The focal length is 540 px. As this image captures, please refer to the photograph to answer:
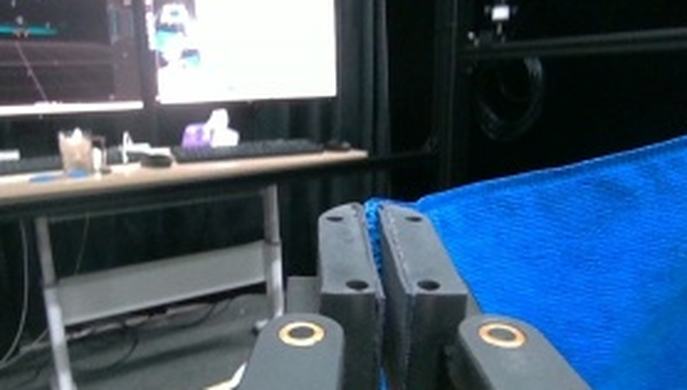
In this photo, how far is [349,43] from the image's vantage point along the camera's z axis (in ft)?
8.172

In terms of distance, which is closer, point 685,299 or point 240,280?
point 685,299

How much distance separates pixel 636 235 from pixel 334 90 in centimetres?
170.7

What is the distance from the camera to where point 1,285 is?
1.742 meters

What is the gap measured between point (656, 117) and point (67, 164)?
137.5cm

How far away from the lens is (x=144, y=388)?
1.660m

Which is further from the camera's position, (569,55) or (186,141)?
(186,141)

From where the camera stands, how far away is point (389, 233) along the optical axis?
0.331 ft

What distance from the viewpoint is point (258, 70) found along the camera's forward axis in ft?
5.768

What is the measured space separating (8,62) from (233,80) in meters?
0.634

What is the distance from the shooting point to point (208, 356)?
6.101 ft

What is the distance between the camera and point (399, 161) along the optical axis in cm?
150.2

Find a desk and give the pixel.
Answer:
(164, 171)

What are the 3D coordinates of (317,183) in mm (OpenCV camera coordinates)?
(-128, -50, 2556)

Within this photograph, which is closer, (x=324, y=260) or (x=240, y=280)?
(x=324, y=260)

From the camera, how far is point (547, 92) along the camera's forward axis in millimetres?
1487

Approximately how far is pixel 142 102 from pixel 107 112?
0.110m

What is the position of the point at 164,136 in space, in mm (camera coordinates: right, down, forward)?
(-640, -206, 1891)
